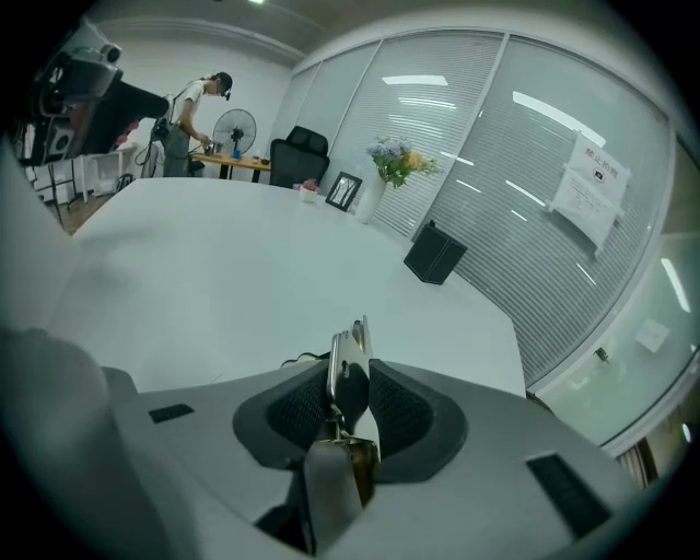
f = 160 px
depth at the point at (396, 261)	405 millimetres
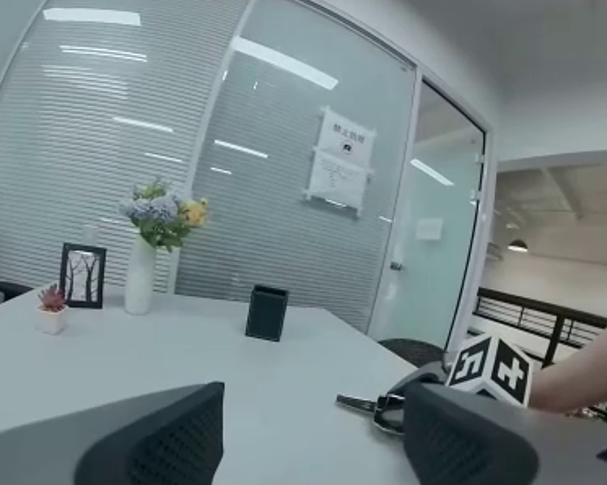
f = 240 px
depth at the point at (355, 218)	1288 millimetres
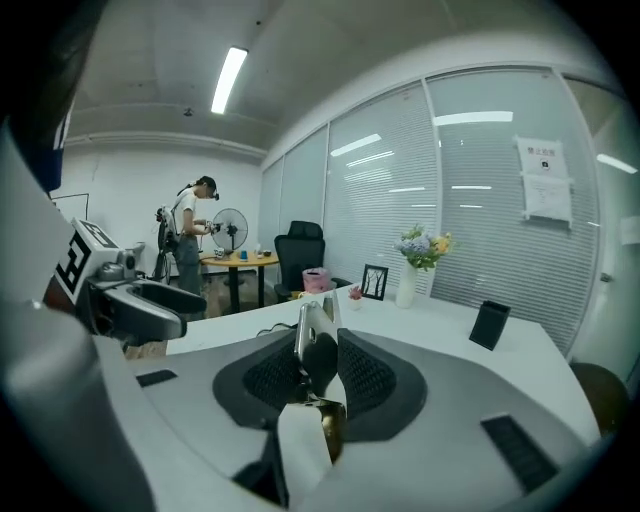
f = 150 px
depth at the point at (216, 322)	385 millimetres
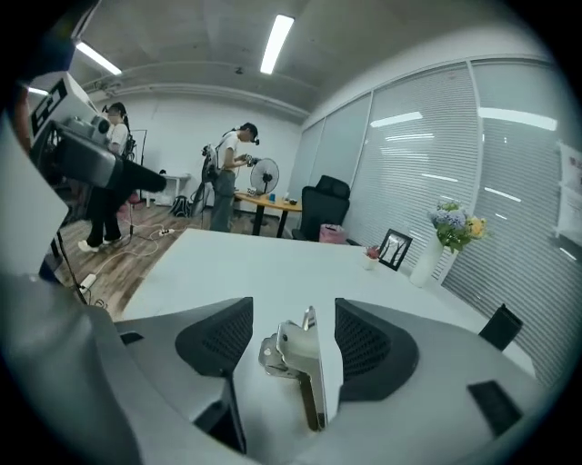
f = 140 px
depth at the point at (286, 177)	3212 millimetres
